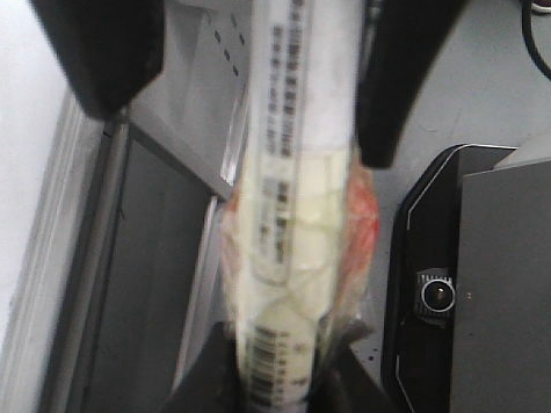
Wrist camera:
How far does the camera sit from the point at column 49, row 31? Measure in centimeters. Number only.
7.9
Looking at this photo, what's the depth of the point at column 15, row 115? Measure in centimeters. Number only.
24.7
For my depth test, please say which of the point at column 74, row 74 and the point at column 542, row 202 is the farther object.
point at column 542, row 202
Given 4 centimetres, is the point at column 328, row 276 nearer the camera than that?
nope
